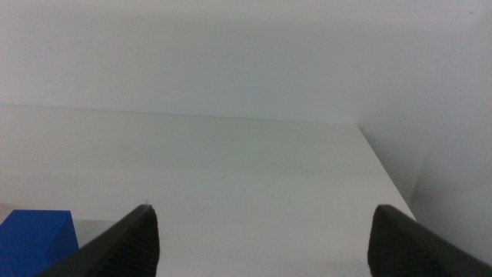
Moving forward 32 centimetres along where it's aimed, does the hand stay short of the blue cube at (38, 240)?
No.
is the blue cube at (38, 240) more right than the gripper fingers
No.
